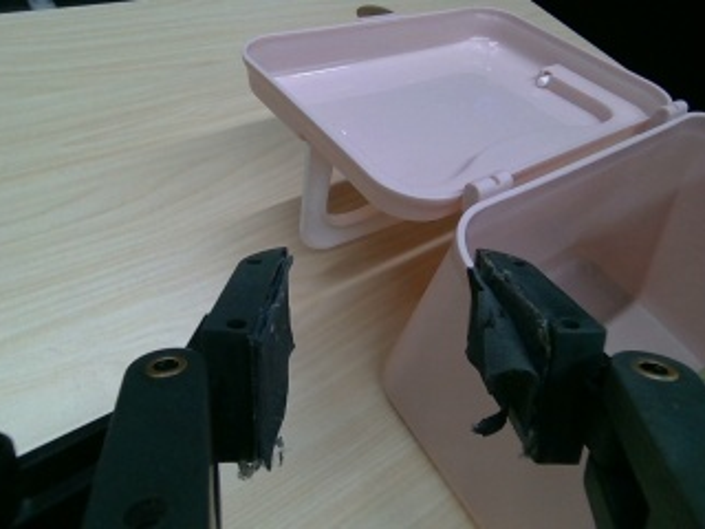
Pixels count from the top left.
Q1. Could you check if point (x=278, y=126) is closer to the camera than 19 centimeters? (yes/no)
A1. No

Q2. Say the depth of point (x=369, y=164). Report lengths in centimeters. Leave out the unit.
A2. 20.5

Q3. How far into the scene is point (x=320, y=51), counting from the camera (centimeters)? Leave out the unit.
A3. 28.3

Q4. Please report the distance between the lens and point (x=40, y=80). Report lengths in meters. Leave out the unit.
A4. 0.357

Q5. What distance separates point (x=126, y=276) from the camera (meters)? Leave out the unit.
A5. 0.275

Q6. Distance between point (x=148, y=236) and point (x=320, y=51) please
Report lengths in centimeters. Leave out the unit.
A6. 15.4

